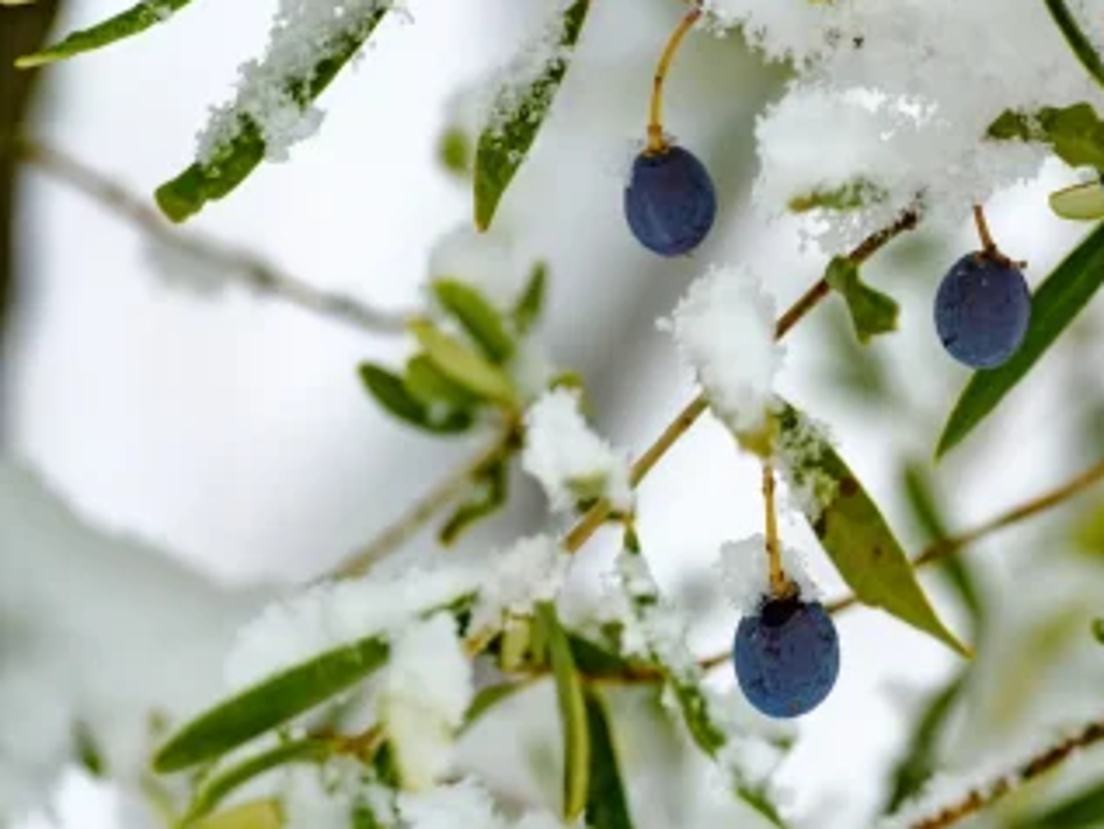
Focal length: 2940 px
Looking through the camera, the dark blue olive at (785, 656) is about 41.8 centimeters away.
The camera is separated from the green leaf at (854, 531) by 41.5 centimeters.
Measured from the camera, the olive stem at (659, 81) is 41.3 centimeters away.
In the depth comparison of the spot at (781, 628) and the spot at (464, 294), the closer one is the spot at (781, 628).
